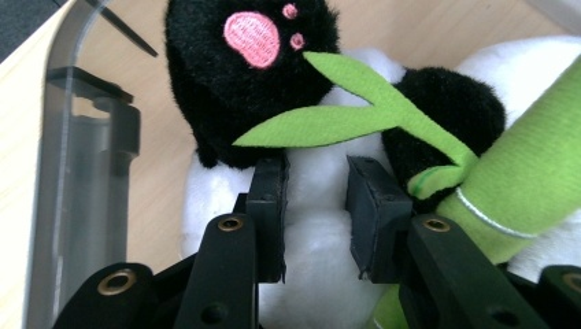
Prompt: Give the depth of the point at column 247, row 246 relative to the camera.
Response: Roughly 6.5 centimetres.

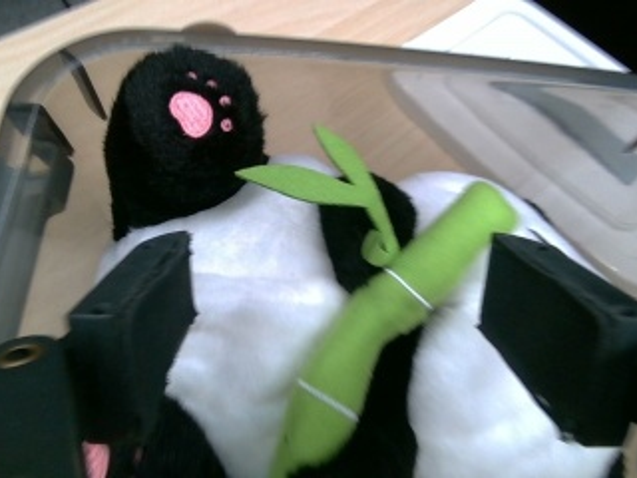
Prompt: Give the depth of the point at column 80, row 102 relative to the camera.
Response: Roughly 13.4 centimetres.

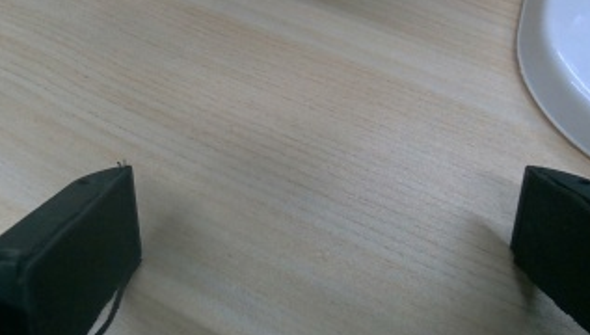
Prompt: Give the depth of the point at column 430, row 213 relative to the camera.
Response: Roughly 10.4 centimetres.

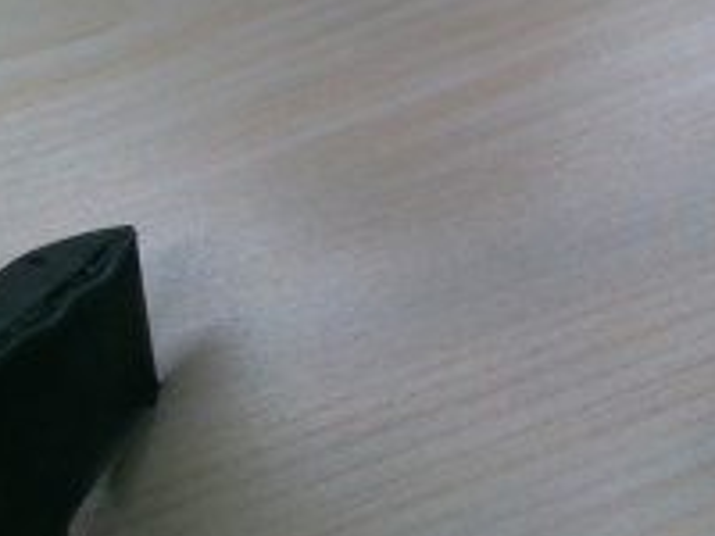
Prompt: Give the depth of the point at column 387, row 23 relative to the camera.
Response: Roughly 12.3 centimetres.

